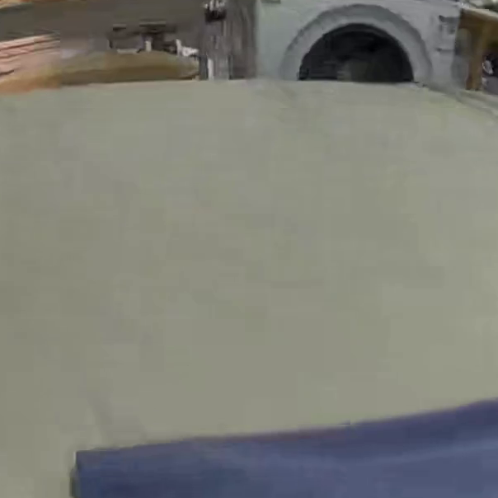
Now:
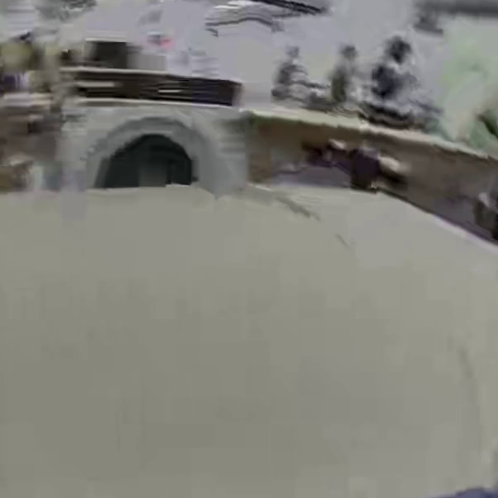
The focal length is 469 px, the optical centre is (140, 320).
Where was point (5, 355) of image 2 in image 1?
[366, 334]
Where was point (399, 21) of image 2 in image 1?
out of view
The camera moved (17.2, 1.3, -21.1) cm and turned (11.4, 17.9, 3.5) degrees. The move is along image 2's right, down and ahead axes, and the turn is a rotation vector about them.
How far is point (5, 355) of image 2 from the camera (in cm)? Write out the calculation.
Match in image 1: (366, 334)
Lens distortion: too large to triangulate
Estimated depth ≈ 44.1 cm
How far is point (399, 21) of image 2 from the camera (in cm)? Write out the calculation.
Match in image 1: out of view, so can't triangulate
Estimated depth ≈ 512.1 cm
